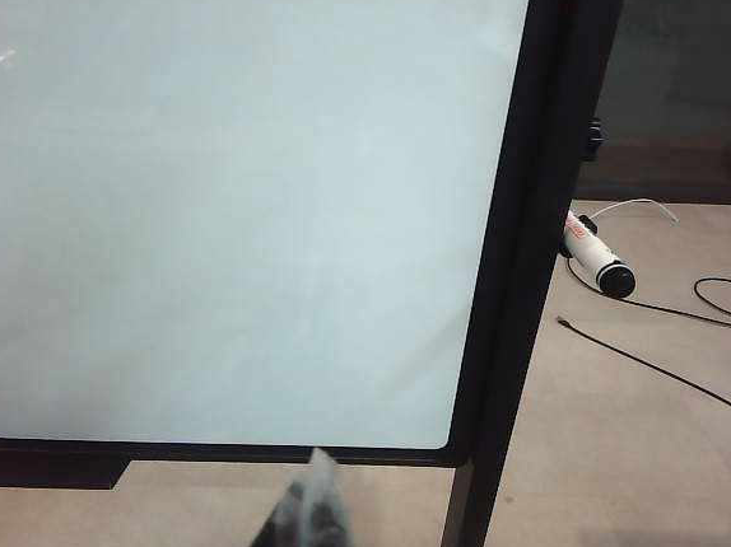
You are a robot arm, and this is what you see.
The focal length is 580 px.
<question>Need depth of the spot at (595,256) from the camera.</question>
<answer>270 mm</answer>
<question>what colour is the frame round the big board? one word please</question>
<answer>black</answer>
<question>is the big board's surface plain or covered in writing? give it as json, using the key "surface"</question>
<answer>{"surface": "plain"}</answer>
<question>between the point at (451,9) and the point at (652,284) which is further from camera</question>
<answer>the point at (652,284)</answer>
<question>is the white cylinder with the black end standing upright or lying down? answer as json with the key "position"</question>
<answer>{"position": "lying down"}</answer>
